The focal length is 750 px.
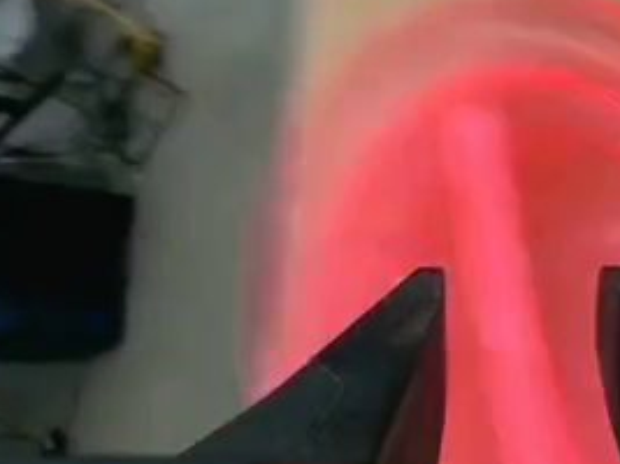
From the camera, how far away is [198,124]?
212.2 cm

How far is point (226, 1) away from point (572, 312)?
2.053 metres

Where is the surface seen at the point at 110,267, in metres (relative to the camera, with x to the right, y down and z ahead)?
(-0.541, 0.096, 2.264)

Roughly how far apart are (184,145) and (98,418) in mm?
834

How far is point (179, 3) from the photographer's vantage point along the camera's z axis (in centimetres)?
228.3

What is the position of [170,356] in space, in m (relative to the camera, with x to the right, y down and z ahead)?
(-0.351, 0.322, 2.111)

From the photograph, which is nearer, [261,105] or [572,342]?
[572,342]

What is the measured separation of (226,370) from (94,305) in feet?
1.719

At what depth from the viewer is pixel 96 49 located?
2.538 meters

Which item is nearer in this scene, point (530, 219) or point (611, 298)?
point (611, 298)

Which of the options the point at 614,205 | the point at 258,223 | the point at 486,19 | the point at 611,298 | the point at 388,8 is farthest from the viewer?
the point at 258,223

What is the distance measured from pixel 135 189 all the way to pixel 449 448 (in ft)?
7.328

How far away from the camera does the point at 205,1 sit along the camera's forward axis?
85.78 inches

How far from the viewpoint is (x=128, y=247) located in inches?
90.75

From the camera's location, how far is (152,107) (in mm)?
2299

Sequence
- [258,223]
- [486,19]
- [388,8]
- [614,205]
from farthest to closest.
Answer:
1. [258,223]
2. [388,8]
3. [486,19]
4. [614,205]

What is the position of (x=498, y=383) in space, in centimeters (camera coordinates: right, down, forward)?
(4.3, 3.5, 17.0)

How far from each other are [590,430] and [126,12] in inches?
100.83

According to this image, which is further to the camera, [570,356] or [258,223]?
[258,223]

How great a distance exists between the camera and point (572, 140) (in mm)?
166

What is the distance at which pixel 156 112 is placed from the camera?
7.498 feet

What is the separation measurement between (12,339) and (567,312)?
2135 mm

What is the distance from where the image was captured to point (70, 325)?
2.197m
